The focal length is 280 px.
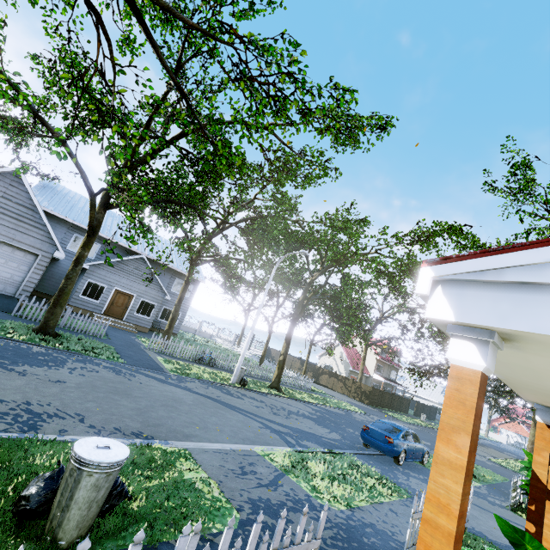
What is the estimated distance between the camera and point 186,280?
789 inches

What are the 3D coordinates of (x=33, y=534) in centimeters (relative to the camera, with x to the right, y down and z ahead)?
(-269, 289, 306)

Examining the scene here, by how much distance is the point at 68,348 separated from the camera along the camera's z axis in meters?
11.0

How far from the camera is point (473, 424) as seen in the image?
124 centimetres

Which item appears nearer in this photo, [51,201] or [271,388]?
[271,388]

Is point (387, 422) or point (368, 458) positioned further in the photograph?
point (387, 422)

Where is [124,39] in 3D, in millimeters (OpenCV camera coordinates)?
(-5069, -7899, 9242)

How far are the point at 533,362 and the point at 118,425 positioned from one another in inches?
307

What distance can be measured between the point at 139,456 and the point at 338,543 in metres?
4.08

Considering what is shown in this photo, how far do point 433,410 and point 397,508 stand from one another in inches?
1910

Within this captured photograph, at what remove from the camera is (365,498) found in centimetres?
723

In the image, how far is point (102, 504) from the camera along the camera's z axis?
344 cm

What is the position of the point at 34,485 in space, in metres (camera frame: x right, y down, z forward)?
(-2.94, 2.57, 3.37)

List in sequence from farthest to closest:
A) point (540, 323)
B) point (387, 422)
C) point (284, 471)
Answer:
point (387, 422)
point (284, 471)
point (540, 323)

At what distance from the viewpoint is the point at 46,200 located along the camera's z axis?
2148 cm

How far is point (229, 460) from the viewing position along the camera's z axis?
6762 millimetres

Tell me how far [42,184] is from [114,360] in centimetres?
2024

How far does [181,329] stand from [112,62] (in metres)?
38.6

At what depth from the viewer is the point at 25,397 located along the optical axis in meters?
6.26

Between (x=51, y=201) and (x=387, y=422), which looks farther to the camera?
(x=51, y=201)

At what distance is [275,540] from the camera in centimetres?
296

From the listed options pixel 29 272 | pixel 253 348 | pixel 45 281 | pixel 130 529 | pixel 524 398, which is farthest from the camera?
pixel 253 348

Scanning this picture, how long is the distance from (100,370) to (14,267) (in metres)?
9.22
